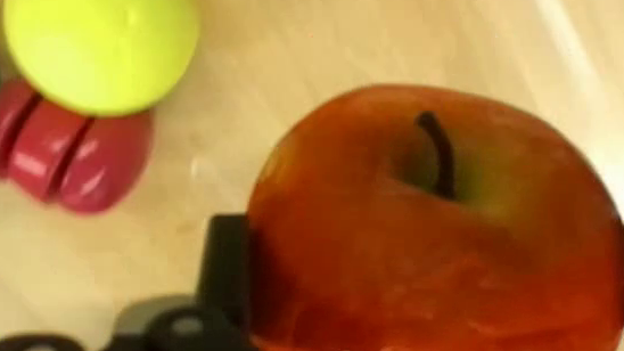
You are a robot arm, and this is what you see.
<question>What is the distance between the camera and point <216, 71>? A rough figure will do.</question>
<answer>Along the camera's viewing axis, point <216, 71> is 30 cm out.</answer>
<question>What is the distance between the camera and point <320, 72>? A rough figure will do.</question>
<answer>Along the camera's viewing axis, point <320, 72> is 29 cm out.</answer>
<question>What is the distance between the camera and point <15, 113>? A rough figure will do.</question>
<answer>Along the camera's viewing axis, point <15, 113> is 29 cm out.</answer>
<question>What is the distance between the camera and point <117, 305>? A rough figure will do.</question>
<answer>Along the camera's viewing axis, point <117, 305> is 37 cm out.</answer>
